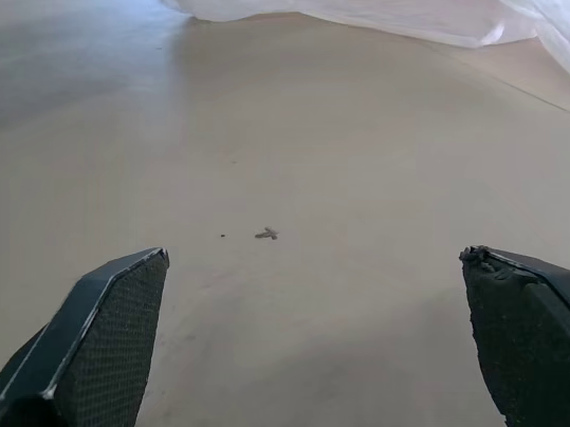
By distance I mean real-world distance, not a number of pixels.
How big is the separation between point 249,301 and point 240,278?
10 millimetres

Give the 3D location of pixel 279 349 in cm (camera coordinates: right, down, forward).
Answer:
(-0.1, 3.8, 11.5)

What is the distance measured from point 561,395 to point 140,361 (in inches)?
2.91

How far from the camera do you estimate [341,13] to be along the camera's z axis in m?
0.343

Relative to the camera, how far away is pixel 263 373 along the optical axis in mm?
108

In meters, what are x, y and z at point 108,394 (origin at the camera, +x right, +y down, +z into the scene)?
(-0.029, 0.030, 0.066)

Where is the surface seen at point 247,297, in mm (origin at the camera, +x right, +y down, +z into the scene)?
(-12, 27, 131)

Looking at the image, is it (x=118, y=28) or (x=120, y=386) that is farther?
(x=118, y=28)

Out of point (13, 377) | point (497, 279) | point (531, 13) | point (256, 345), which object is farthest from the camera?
point (531, 13)

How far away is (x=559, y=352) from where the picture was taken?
0.065 metres

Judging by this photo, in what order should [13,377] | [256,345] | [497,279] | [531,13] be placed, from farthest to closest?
1. [531,13]
2. [256,345]
3. [497,279]
4. [13,377]

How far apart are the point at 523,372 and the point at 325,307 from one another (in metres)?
0.063

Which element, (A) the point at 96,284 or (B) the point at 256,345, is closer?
(A) the point at 96,284

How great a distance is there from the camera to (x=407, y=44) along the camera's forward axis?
32.1cm

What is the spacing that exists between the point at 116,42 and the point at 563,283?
1.031ft

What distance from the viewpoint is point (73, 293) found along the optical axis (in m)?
0.070

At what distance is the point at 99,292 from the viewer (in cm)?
6.9

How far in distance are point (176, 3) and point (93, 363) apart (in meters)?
0.337

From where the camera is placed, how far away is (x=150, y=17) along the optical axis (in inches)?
13.34

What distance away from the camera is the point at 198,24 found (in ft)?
1.106

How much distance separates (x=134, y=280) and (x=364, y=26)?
0.324 m

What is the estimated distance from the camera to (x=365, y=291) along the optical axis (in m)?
0.134

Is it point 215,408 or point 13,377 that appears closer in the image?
point 13,377
